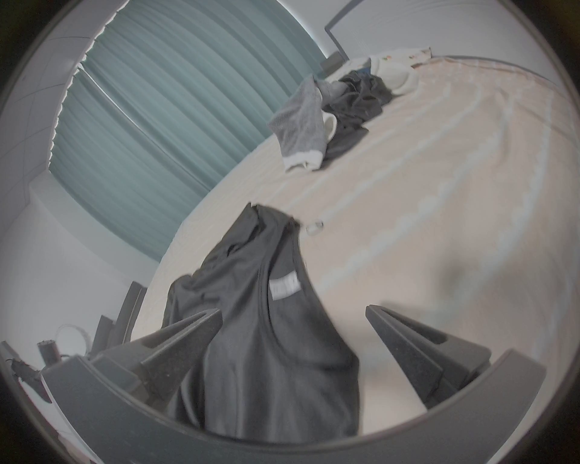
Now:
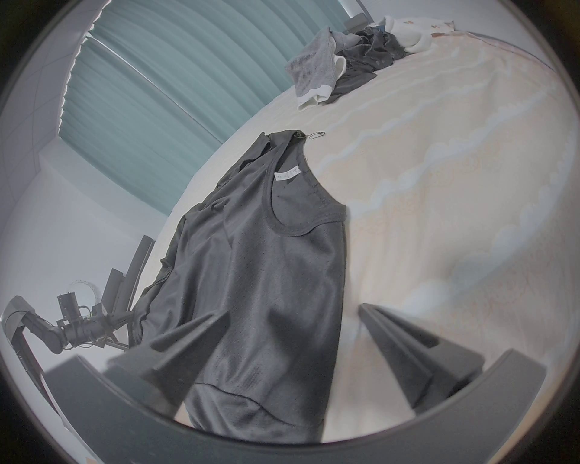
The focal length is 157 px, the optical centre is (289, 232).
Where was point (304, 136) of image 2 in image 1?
[299, 225]
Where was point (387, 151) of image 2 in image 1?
[403, 278]
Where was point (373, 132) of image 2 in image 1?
[383, 238]
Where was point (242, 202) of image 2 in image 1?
[236, 310]
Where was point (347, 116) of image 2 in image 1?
[346, 198]
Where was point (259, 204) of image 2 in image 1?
[256, 320]
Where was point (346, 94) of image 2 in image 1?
[339, 158]
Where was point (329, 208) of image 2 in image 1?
[341, 357]
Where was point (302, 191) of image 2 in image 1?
[306, 319]
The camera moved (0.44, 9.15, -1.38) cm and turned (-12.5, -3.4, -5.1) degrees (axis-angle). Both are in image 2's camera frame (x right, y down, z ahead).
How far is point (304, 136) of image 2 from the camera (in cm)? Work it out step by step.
Same point in image 1: (299, 225)
Lens distortion: too large to triangulate
Depth by eye ≈ 21.6 cm
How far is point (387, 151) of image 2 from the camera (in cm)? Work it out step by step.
Same point in image 1: (403, 278)
Lens distortion: too large to triangulate
Depth by eye ≈ 11.5 cm
